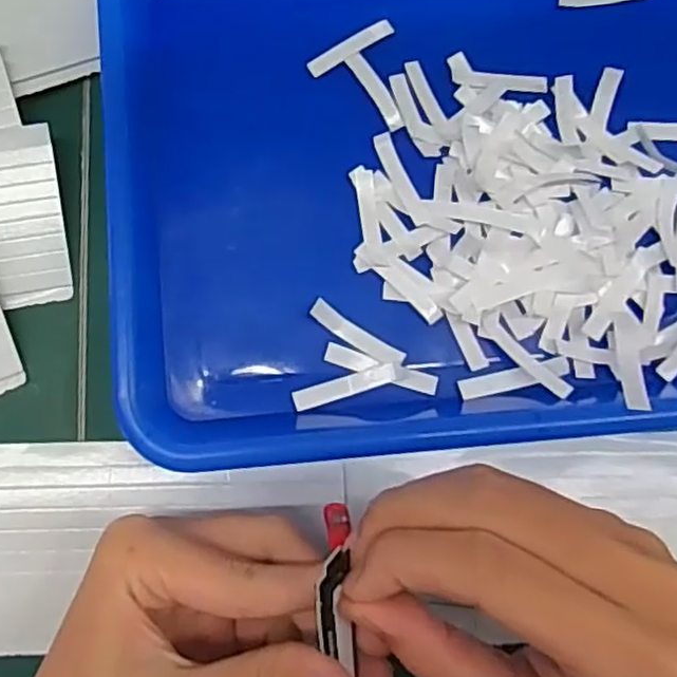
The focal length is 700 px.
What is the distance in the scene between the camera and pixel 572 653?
0.197 metres

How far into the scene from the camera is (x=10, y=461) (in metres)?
0.289

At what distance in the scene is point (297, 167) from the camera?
1.043ft

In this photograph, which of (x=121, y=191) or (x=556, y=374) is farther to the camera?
(x=556, y=374)

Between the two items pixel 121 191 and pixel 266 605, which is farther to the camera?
pixel 121 191

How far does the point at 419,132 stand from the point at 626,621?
215mm

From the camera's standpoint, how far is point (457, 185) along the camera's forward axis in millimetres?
324

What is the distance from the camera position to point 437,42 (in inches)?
13.40

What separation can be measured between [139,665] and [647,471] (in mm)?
221

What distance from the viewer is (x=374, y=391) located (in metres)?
0.313

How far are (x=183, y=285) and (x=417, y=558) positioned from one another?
0.509ft

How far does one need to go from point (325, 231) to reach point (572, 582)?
174 mm

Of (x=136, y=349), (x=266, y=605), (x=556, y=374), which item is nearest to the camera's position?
(x=266, y=605)

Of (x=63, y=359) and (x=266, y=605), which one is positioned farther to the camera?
(x=63, y=359)

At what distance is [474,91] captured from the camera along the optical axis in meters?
0.335

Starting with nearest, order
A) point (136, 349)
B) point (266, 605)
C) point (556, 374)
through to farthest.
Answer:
1. point (266, 605)
2. point (136, 349)
3. point (556, 374)

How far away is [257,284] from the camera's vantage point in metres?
0.314

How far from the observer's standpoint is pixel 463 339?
0.321m

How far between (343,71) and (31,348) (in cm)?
19.5

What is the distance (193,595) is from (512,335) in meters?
0.174

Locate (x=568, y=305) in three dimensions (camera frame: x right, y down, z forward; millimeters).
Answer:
(97, -17, 326)

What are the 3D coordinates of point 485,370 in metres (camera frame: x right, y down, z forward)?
(0.060, 0.011, 0.320)

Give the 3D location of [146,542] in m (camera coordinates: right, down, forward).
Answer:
(-0.066, 0.067, 0.239)
